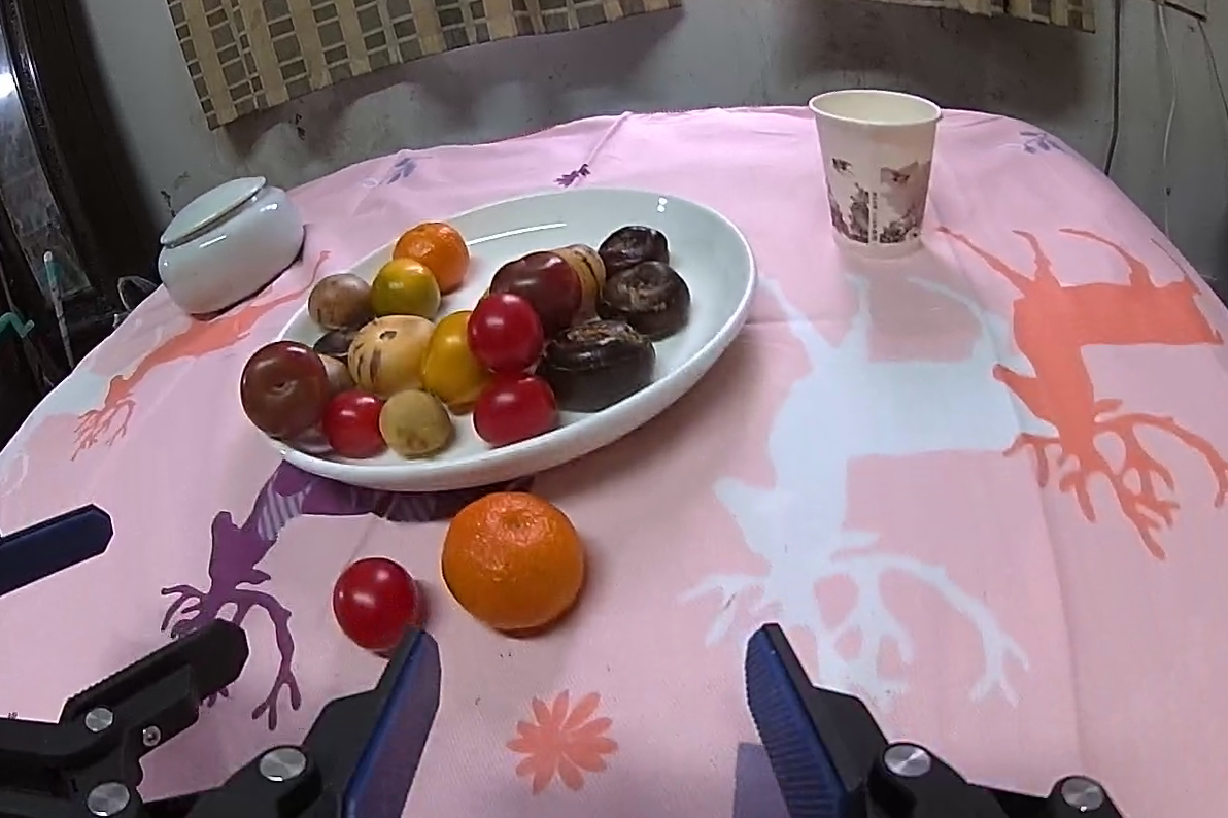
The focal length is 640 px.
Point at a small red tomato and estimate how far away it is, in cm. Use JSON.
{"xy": [378, 598], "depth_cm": 19.4}
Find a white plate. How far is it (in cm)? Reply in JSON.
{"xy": [710, 253], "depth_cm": 30.6}
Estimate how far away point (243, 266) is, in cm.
44.0
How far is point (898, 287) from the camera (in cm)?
28.3
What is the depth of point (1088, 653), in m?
0.141
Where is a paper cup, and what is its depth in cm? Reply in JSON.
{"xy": [876, 137], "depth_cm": 25.3}
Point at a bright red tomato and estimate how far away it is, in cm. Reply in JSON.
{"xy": [504, 328], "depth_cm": 23.5}
